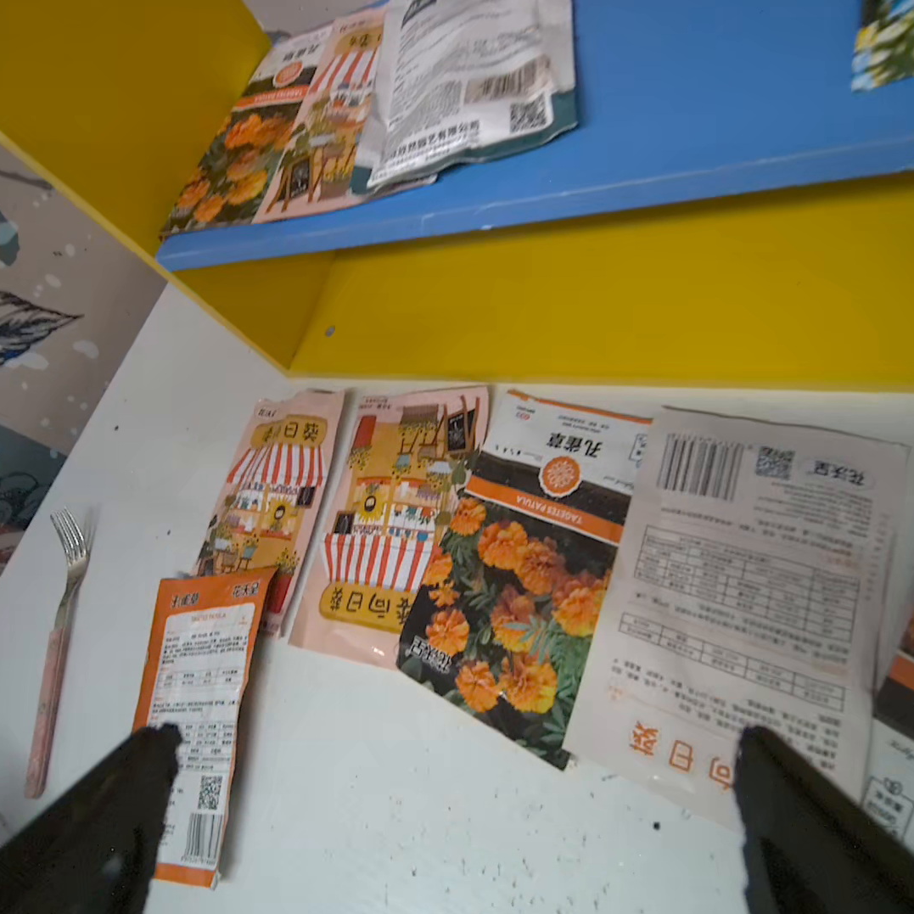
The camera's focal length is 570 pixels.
How far must you still advance to be level with the blue board near 724,107 in mm?
174

Left or right: where is the blue board near 724,107 relative to the jaws?
right

For the blue board near 724,107, give the up-or-down offset from the gripper's boresight in the wrist image. Report lengths in mm. Positive means down.
-92

